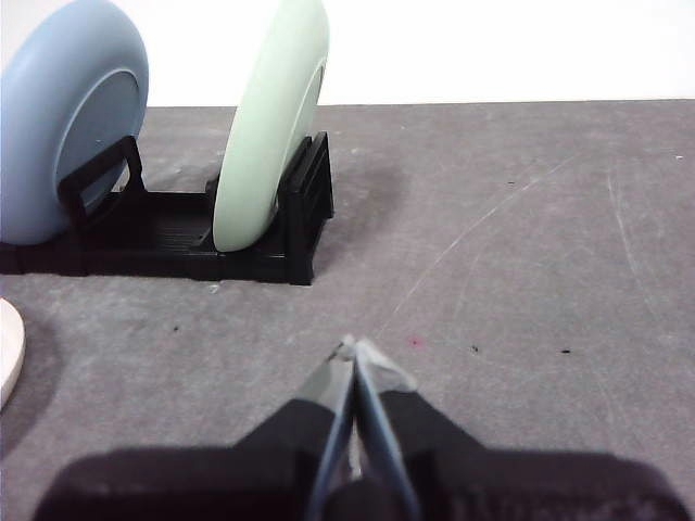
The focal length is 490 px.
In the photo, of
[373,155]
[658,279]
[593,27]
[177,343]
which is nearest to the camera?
[177,343]

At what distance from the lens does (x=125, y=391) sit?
28.6 centimetres

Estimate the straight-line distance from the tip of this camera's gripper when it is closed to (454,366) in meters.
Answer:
0.171

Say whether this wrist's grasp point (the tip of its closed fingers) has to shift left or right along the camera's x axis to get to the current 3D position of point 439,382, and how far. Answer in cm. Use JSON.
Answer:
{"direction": "right", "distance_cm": 4.8}

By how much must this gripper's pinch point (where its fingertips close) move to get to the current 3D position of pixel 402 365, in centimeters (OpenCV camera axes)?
(2.8, 3.8, 16.0)

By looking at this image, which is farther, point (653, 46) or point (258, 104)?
point (653, 46)

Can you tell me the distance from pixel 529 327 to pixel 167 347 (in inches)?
9.14

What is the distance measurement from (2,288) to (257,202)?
23.1cm

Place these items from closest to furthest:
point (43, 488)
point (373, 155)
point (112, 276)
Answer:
point (43, 488) → point (112, 276) → point (373, 155)

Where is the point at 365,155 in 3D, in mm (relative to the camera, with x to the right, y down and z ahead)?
(11, -121, 572)

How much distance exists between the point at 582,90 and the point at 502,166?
27.7 centimetres

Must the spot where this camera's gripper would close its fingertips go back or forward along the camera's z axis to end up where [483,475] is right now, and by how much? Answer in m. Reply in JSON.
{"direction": "back", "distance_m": 0.079}

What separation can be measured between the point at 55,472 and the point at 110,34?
279mm

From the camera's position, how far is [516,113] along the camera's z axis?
67.0 cm

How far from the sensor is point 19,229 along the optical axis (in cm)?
34.5

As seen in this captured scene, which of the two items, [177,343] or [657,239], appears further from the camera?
[657,239]

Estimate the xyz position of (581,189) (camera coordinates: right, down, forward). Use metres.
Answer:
(0.215, -0.067, 0.470)

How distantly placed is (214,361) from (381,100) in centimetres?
54.8

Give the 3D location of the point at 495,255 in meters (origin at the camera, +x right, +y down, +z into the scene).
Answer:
(0.109, -0.003, 0.384)

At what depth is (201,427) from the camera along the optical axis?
10.32 inches

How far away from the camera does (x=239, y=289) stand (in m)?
0.366

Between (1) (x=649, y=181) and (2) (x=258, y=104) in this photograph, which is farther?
(1) (x=649, y=181)

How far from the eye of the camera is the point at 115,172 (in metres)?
0.431

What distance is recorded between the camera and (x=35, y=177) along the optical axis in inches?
12.74

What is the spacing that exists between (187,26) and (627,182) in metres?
0.619

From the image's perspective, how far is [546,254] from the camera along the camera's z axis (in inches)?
15.04

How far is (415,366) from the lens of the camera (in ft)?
0.957
